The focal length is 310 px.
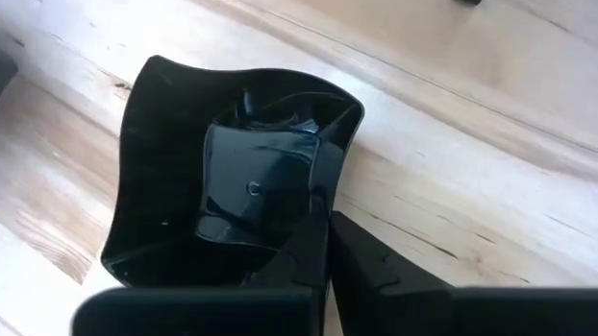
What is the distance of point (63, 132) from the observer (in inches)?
6.42

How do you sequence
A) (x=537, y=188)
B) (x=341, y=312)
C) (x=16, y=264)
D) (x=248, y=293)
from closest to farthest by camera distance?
(x=248, y=293), (x=341, y=312), (x=537, y=188), (x=16, y=264)

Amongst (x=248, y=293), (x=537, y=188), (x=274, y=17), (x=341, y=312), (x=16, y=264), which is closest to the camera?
(x=248, y=293)

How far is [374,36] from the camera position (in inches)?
5.13

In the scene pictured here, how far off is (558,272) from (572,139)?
0.161ft

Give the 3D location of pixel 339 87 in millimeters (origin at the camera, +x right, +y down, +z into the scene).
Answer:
(17, -34, 133)

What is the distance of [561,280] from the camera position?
11.5 centimetres

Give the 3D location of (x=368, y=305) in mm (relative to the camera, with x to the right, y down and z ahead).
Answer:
(14, 28, 64)

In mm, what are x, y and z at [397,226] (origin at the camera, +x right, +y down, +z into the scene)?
(40, 24, 127)

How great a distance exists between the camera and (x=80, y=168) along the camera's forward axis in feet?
0.526

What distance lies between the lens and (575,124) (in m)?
0.115

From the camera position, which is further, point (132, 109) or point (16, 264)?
point (16, 264)

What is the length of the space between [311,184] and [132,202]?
0.070 metres

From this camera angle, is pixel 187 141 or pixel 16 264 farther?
pixel 16 264

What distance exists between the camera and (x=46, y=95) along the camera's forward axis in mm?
166

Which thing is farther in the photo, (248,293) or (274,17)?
(274,17)

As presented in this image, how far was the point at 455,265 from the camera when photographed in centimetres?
12.2

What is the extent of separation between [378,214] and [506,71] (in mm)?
74

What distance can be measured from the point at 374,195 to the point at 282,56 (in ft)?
0.239

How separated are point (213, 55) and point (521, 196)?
142mm

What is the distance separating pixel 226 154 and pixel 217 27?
66 mm

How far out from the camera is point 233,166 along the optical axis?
0.392 feet

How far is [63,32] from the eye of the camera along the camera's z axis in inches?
6.47
